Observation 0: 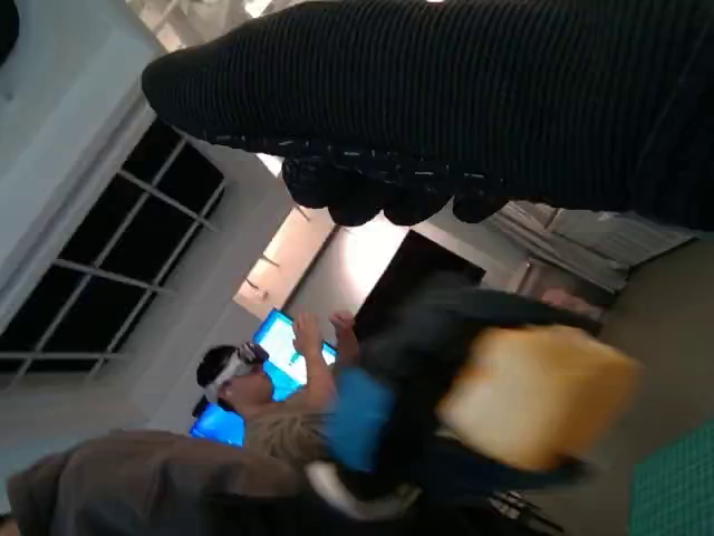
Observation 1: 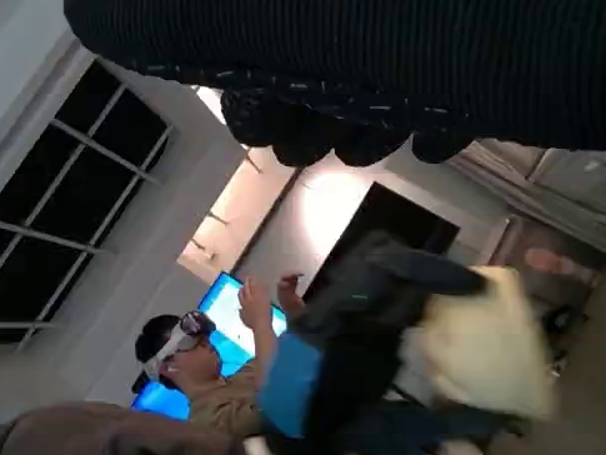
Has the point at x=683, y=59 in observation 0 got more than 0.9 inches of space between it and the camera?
Yes.
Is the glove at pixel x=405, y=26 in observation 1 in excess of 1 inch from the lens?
Yes.
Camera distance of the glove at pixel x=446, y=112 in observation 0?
2.5 inches or so.
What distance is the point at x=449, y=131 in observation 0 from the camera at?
Estimated at 2.5 inches.
